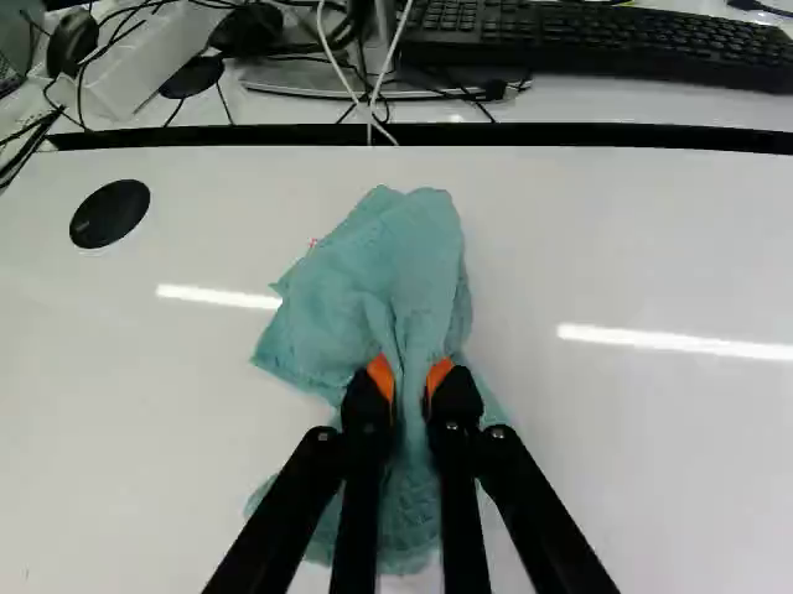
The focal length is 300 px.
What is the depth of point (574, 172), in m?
0.275
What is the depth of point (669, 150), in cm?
27.7
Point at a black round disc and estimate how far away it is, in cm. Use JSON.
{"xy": [117, 207], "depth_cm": 30.4}
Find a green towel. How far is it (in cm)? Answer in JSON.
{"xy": [381, 287], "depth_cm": 16.0}
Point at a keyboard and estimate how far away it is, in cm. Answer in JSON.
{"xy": [560, 37], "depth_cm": 29.7}
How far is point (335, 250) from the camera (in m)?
0.172
